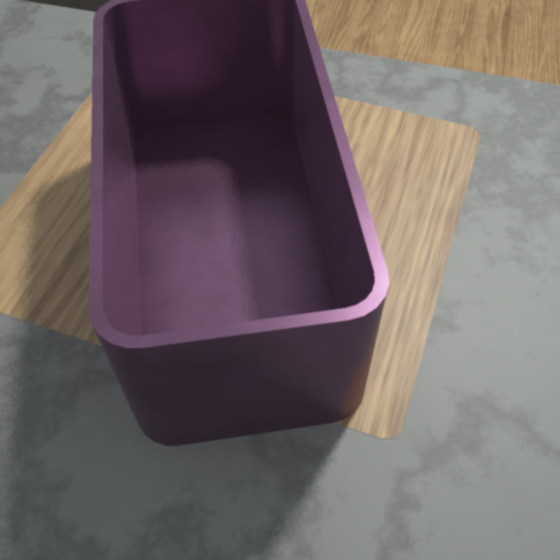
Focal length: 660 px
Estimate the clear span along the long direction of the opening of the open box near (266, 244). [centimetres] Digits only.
35

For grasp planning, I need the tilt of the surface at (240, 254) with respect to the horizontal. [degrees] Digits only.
0

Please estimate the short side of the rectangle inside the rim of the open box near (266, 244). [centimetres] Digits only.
17

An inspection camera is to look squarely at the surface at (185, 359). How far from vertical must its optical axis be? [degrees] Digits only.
90

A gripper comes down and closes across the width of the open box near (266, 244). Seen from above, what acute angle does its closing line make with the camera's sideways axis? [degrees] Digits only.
8

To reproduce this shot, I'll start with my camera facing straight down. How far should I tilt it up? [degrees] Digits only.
35

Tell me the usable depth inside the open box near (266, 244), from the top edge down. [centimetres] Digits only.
15

